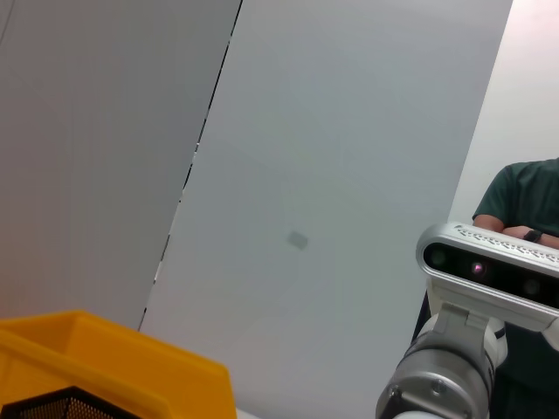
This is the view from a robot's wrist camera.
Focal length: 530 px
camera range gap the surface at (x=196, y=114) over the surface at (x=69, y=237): 0.189 metres
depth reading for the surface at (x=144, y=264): 0.788 metres
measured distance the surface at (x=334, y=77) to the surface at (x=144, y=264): 0.401 metres
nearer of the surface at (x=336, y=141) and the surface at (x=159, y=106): the surface at (x=159, y=106)
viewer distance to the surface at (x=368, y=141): 0.799 metres
